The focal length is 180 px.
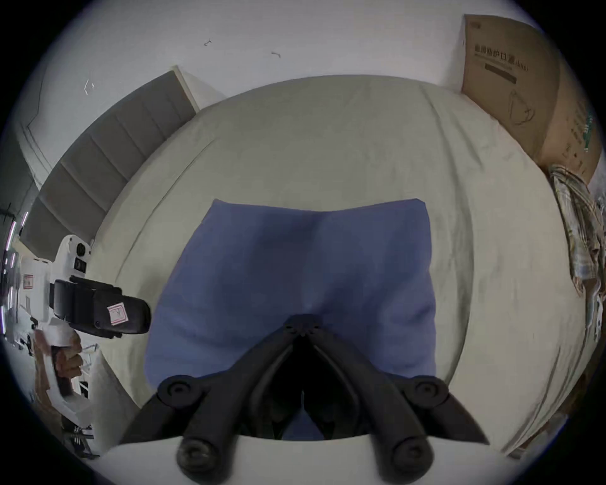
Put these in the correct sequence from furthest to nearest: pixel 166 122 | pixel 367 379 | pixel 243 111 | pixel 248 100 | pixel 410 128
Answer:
pixel 166 122 > pixel 248 100 > pixel 243 111 > pixel 410 128 > pixel 367 379

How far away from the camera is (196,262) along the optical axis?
182 millimetres

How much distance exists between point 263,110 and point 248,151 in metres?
0.240

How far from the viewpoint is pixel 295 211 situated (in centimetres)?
18.7

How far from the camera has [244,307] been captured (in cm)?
14.7

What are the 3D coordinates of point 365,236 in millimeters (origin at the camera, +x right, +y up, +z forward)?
(56, 6, 154)

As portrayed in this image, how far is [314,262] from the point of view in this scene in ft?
0.497

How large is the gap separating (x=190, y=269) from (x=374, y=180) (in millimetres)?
237

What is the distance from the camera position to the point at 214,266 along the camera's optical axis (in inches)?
6.85

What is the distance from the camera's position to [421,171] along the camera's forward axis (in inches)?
7.32

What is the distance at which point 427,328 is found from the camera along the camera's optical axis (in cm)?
10.7

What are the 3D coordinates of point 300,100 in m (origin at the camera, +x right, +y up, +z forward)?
(-0.007, 0.389, 0.393)

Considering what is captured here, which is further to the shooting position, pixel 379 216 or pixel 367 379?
pixel 379 216

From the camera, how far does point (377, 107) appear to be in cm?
30.3

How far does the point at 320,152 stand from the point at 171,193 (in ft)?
0.955

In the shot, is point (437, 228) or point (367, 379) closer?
point (367, 379)

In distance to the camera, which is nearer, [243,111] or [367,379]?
[367,379]

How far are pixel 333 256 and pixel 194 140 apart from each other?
555 millimetres

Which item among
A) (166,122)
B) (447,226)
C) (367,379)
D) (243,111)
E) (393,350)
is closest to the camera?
(367,379)

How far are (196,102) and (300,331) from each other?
4.358 ft

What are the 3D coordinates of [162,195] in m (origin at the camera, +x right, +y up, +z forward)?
(-0.296, 0.099, 0.294)

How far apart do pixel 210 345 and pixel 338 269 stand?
0.430ft

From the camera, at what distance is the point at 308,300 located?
0.139m
